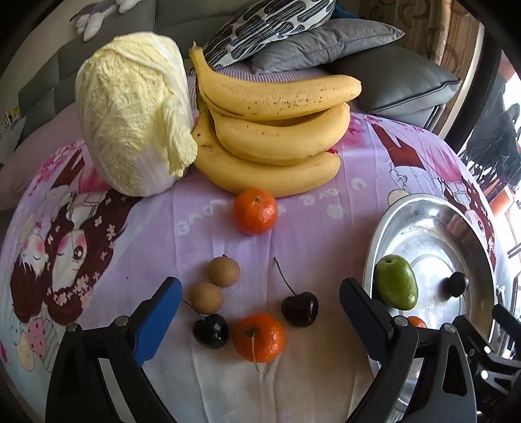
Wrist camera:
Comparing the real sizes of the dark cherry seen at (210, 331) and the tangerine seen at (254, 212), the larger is the tangerine.
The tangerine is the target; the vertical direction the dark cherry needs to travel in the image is up.
